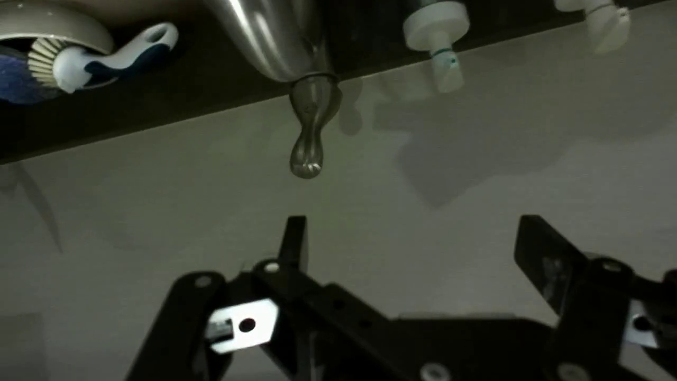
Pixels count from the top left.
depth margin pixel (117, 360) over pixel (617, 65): 83 mm.
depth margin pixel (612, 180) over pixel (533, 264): 243 mm.
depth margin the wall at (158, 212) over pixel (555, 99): 84 mm.
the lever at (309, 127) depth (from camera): 329 mm.
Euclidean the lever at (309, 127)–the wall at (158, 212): 275 mm.
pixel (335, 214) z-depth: 446 mm.
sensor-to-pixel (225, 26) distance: 186 mm.
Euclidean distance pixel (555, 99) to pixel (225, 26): 360 mm.
